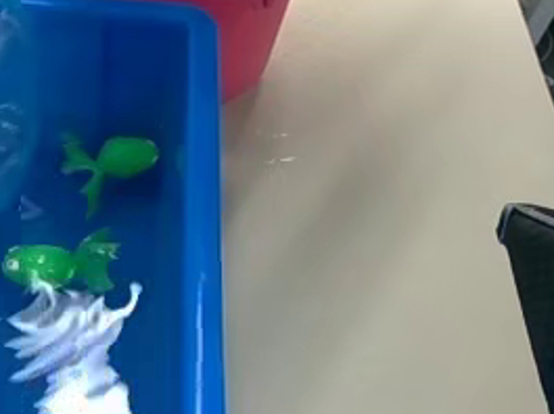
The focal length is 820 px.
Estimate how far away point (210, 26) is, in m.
0.283
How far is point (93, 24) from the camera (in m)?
0.279
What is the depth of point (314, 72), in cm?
40.8
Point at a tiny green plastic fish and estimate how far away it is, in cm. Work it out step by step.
Position in the image: (34, 266)
Opposite edges: (3, 261), (107, 261)
Span in the image = 107 − 3 = 104 px
Physical span ≈ 3.4 cm
Distance from the camera = focal length × physical span / span in the image = 820 × 3.4 / 104 = 26.8 cm
